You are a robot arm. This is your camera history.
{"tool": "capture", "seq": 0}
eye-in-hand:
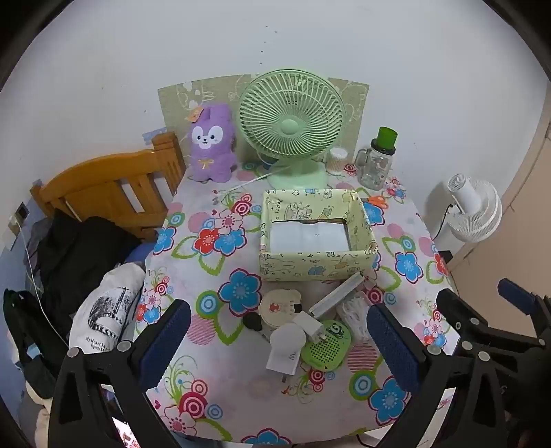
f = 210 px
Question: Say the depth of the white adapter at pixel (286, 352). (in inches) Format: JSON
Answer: {"result_in": 11.0}

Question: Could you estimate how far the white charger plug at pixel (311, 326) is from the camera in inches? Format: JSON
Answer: {"result_in": 11.9}

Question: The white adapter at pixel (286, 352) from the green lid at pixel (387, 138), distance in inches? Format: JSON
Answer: {"result_in": 20.6}

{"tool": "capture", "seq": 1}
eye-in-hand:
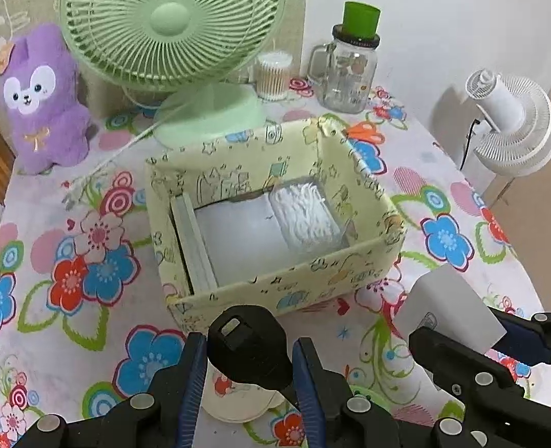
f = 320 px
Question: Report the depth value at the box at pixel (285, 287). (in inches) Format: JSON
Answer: {"result_in": 8.8}

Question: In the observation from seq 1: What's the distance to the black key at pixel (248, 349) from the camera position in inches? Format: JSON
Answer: {"result_in": 4.5}

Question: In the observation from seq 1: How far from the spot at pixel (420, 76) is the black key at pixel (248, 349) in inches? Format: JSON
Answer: {"result_in": 30.7}

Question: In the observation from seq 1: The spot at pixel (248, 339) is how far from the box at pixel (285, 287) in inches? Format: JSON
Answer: {"result_in": 4.3}

